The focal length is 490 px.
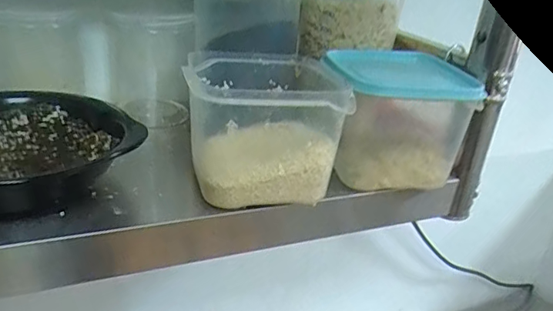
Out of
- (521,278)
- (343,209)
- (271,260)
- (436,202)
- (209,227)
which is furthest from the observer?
(521,278)

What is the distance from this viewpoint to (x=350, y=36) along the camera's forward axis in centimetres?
44.7

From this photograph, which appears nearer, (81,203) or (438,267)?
(81,203)

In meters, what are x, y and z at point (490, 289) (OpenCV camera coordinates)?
(0.426, 0.268, 0.975)

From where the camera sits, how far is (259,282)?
708 millimetres

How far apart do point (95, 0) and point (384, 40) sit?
0.267 meters

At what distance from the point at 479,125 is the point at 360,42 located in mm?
129

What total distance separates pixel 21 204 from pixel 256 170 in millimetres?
146

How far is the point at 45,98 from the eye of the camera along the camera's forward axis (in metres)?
0.370

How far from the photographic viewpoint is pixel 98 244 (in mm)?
305

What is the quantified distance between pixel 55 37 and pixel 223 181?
0.672 feet

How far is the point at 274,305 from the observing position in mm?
742

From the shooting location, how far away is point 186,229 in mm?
327

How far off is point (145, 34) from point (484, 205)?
0.696 m

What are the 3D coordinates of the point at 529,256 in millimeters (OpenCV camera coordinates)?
(535, 214, 1034)

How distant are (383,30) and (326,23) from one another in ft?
0.174

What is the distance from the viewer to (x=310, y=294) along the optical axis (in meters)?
0.776

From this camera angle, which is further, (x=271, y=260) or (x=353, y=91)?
(x=271, y=260)

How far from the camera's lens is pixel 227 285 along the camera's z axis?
0.678 metres

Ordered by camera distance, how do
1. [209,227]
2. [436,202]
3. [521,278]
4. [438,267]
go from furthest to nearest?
1. [521,278]
2. [438,267]
3. [436,202]
4. [209,227]

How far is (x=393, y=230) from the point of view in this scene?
796mm

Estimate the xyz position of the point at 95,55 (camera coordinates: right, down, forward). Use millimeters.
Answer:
(-162, -90, 438)

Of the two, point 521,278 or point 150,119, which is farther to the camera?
point 521,278
